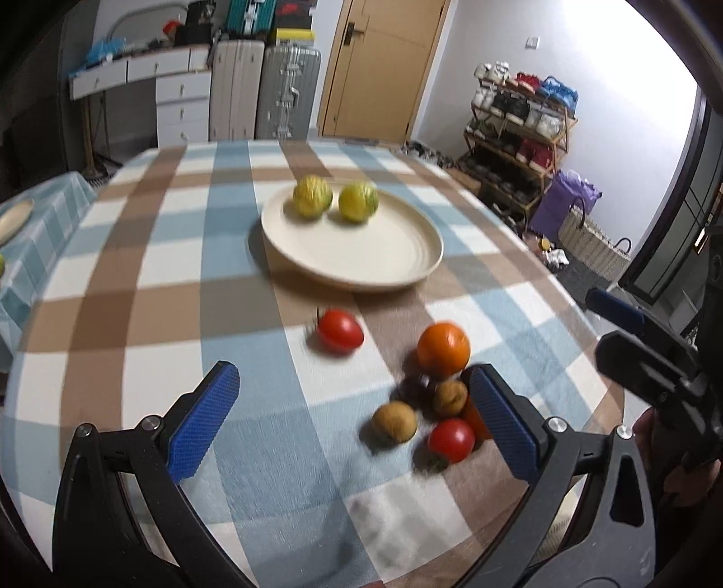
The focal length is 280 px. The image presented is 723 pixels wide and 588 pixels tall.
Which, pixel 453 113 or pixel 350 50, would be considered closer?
pixel 350 50

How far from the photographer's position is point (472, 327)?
25.0 centimetres

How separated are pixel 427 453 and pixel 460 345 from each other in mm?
80

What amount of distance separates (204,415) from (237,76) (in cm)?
174.4

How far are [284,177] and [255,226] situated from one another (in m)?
0.144

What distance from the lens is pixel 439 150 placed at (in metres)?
2.194

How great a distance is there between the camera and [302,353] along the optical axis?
195mm

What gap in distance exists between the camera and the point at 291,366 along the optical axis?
0.608ft

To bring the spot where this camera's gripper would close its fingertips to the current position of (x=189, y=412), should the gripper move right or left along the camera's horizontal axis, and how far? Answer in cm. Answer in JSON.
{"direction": "left", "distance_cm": 5.0}

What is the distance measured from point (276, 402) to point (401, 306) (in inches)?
5.49

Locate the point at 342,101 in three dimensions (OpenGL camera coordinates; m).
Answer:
(-0.094, 1.508, -1.956)

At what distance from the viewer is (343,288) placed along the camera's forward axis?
251 mm

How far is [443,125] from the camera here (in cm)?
207.2

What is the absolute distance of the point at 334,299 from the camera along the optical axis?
240mm

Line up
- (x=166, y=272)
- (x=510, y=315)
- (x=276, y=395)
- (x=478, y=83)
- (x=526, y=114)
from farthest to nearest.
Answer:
(x=478, y=83) → (x=526, y=114) → (x=510, y=315) → (x=166, y=272) → (x=276, y=395)

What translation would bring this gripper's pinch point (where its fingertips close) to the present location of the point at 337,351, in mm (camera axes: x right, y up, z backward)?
(-12, -16, -72)

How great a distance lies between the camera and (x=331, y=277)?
219mm

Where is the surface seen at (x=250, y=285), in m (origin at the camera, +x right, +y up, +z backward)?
(-0.090, -0.001, -0.230)

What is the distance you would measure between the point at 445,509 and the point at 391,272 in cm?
21.7

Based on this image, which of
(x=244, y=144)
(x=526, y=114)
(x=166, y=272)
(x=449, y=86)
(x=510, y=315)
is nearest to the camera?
(x=166, y=272)

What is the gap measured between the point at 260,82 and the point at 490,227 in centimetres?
157.6

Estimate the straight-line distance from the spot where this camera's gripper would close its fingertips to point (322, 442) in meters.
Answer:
0.069

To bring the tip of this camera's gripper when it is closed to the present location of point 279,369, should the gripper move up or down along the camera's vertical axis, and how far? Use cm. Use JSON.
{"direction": "down", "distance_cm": 2.5}

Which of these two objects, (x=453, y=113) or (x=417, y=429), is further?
(x=453, y=113)

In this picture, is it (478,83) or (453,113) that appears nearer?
(478,83)

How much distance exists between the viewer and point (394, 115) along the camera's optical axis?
2.208m

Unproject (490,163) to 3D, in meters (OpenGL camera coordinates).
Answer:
(0.901, 0.792, -1.558)
